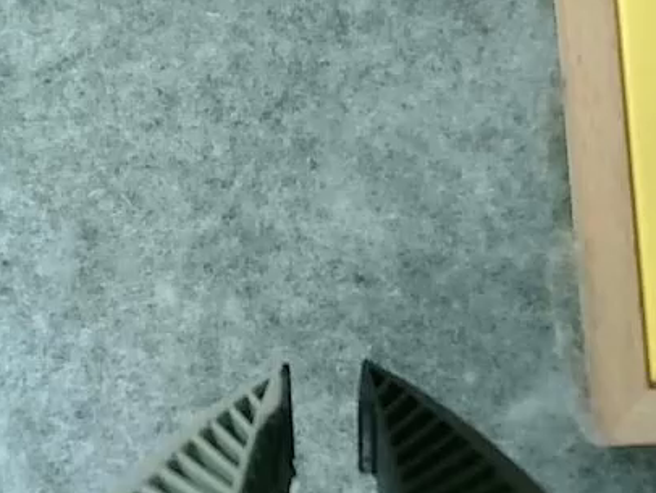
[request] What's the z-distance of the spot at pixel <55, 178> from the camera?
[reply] 173 millimeters or so.
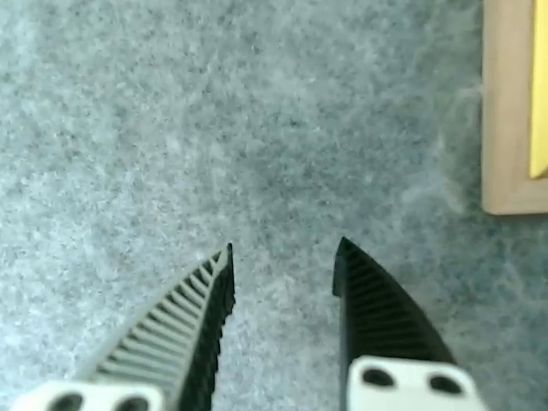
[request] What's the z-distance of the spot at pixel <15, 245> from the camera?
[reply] 157 millimeters or so.
